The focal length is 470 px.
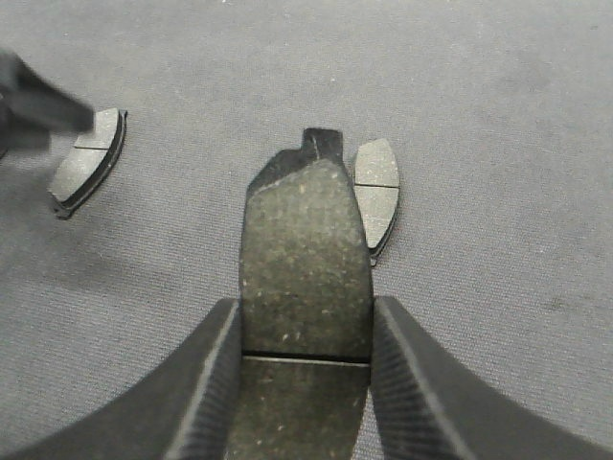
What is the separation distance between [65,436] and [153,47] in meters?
0.475

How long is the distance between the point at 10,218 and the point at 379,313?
14.02 inches

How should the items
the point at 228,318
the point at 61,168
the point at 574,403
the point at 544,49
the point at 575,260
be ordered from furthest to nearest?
the point at 544,49 > the point at 61,168 > the point at 575,260 > the point at 574,403 > the point at 228,318

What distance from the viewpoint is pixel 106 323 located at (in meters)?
0.314

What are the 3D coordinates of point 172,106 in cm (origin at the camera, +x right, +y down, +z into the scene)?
(-12.0, -9.7, 42.7)

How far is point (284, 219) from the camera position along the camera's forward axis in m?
0.115

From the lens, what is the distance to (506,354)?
282 millimetres

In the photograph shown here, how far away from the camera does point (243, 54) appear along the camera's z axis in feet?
1.517

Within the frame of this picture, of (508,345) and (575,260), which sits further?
(575,260)

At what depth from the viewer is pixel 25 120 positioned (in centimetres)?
28.7

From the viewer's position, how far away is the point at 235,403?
10.9 centimetres

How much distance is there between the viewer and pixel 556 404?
10.40 inches

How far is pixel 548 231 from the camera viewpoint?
1.069 feet

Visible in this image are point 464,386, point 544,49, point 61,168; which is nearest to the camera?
point 464,386

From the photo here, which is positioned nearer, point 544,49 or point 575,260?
point 575,260

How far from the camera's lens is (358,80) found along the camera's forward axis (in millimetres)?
428

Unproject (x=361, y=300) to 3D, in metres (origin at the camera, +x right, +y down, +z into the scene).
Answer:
(0.013, 0.021, 0.118)

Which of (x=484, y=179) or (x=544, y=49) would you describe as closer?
(x=484, y=179)

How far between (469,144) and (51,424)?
0.345m

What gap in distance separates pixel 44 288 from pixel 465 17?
0.440 meters

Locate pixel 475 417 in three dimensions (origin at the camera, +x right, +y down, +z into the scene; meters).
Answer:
(0.024, 0.029, 0.069)

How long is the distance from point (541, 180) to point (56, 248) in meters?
0.359

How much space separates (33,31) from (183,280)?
1.212 feet
